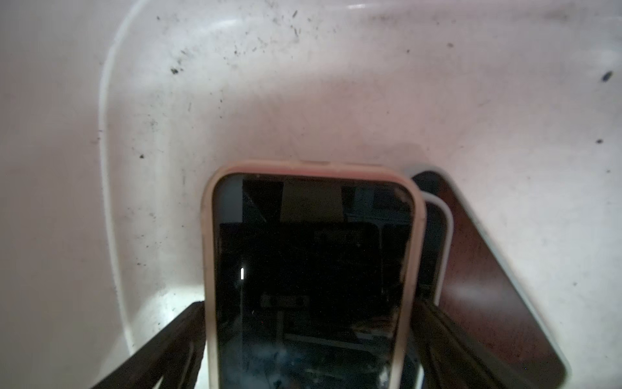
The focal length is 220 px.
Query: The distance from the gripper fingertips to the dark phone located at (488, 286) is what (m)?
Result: 0.098
